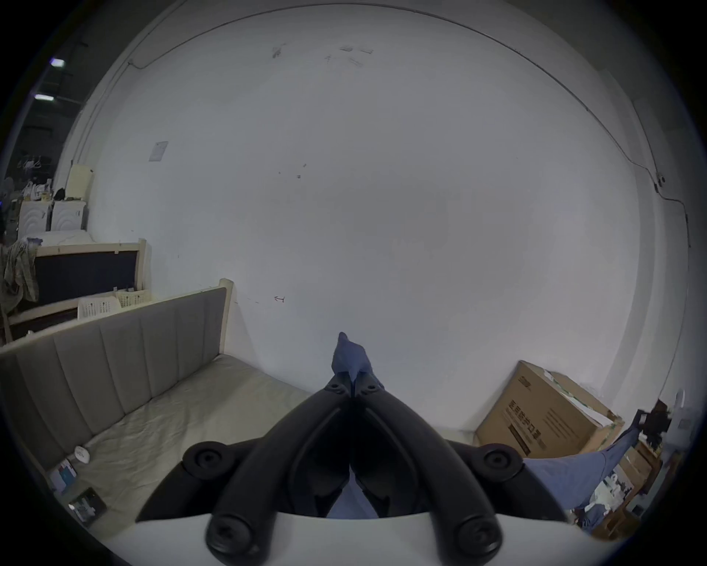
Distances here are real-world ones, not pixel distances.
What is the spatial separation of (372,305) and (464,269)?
1.377ft

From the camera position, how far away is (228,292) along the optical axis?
0.894m

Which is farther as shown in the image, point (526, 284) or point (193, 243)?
point (193, 243)

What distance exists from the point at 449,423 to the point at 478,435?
23.9 centimetres

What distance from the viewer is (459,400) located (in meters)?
0.871

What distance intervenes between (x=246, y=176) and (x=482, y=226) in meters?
1.111

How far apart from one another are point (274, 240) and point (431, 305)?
2.406 feet

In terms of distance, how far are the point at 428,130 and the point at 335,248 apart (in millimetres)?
690

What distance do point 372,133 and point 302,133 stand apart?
32.8 cm

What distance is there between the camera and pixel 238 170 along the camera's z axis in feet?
2.788

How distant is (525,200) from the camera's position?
0.714 meters

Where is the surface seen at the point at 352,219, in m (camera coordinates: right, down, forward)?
(-0.007, -0.263, 0.828)

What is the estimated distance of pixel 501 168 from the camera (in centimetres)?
71.4

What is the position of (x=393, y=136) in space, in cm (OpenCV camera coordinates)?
(17.2, -64.3, 76.1)

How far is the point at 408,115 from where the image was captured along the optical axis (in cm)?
73.8

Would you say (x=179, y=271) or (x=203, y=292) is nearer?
(x=203, y=292)

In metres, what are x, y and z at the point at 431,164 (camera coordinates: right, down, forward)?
(0.329, -0.506, 0.760)

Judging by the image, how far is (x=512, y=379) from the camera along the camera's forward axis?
0.837 m

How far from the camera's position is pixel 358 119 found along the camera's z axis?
0.765 m

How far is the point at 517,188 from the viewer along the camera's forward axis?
0.714 m
